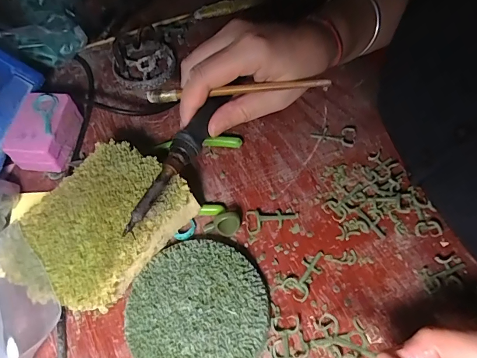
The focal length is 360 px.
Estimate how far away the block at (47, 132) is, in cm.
35.4
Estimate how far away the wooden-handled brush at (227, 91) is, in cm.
28.1
